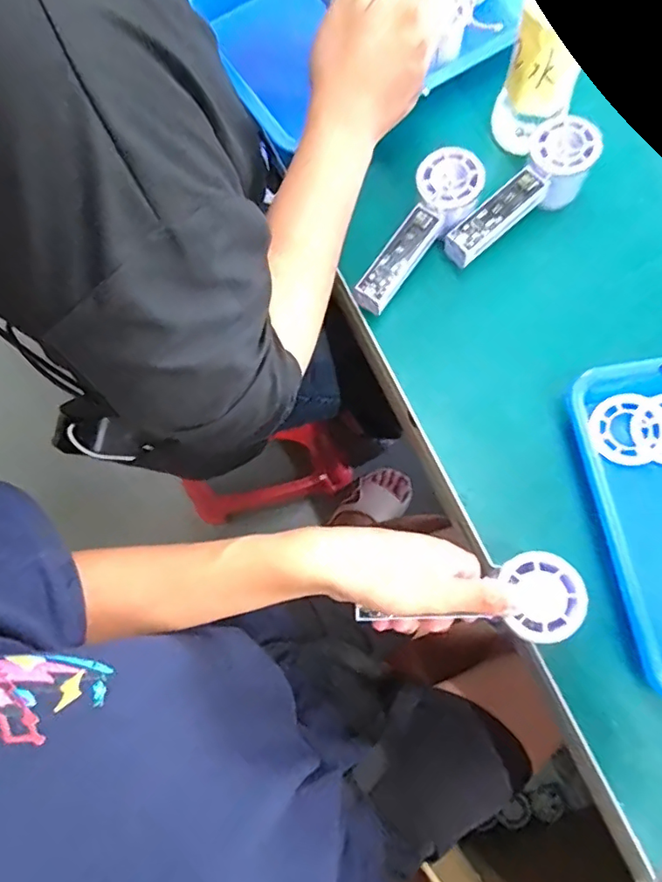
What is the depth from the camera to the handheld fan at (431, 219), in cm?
47.2
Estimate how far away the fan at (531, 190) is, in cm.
48.0
